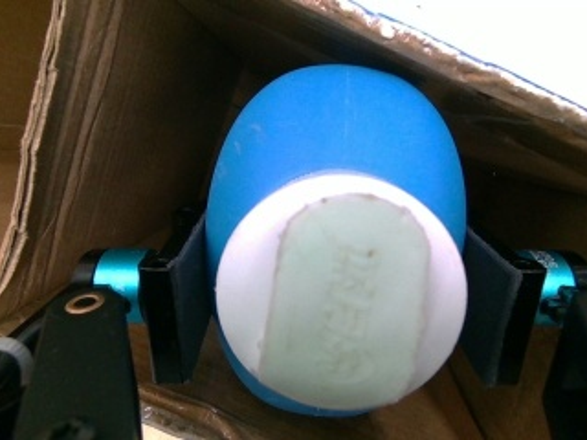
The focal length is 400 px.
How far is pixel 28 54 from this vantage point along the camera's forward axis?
195 millimetres

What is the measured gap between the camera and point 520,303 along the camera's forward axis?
0.252ft

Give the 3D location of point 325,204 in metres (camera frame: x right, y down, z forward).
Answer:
(0.005, -0.002, 0.063)

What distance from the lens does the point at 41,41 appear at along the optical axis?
0.199 metres

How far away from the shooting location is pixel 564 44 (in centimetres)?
21.3

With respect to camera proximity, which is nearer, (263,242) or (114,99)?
(263,242)

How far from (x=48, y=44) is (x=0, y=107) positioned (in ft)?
0.503

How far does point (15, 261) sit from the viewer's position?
0.089 metres

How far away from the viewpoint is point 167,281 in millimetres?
75

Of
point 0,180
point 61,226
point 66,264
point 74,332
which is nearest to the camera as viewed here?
point 74,332

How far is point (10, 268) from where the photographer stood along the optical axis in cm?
8.9

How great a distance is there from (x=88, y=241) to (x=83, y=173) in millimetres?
27

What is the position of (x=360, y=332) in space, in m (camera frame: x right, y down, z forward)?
(0.011, 0.019, 0.066)

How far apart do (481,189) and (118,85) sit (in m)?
0.200

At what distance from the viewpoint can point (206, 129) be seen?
20.9cm

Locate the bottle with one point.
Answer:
[336, 165]

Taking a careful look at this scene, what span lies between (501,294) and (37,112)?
10.1 cm

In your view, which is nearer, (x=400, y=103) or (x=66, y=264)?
(x=400, y=103)
